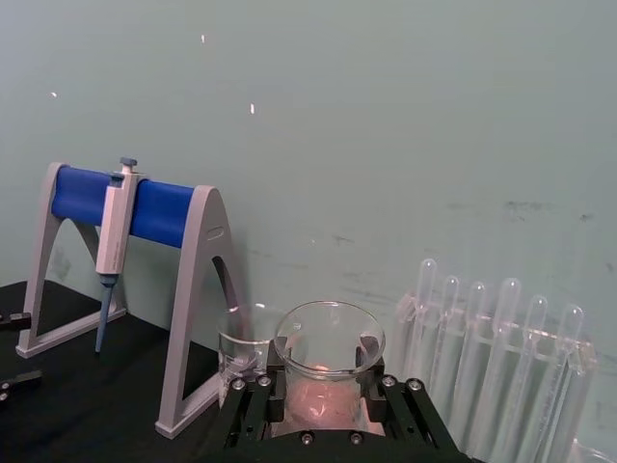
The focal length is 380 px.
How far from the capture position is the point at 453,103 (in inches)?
13.94

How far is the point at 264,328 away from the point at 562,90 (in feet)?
1.30

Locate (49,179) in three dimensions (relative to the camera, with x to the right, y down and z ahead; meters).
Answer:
(-0.360, -0.073, 0.528)

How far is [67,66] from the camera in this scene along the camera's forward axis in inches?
24.38

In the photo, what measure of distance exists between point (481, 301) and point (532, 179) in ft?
0.40

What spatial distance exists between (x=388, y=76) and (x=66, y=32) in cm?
54.4

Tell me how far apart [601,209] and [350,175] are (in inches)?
9.02

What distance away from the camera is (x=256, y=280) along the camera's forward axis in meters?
0.52

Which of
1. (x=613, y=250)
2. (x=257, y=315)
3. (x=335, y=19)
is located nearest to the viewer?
(x=613, y=250)

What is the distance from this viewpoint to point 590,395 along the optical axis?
0.35 metres

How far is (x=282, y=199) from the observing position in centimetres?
47.1

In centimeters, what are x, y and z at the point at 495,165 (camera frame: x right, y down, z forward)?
(17.4, -6.1, 34.8)

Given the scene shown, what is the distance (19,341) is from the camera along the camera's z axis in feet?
1.77

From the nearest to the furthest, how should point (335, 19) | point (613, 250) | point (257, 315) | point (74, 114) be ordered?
point (613, 250), point (335, 19), point (257, 315), point (74, 114)

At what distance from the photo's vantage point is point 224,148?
0.50 meters

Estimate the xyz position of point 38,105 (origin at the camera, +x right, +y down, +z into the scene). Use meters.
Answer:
(-0.487, -0.229, 0.683)

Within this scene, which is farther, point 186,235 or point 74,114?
point 74,114

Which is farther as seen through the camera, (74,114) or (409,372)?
(74,114)

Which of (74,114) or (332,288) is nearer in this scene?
(332,288)

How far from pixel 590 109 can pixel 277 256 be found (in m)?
0.35

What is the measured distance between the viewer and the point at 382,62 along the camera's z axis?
1.240 feet

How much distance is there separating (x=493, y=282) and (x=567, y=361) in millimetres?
90

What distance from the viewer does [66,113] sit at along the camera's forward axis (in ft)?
2.12
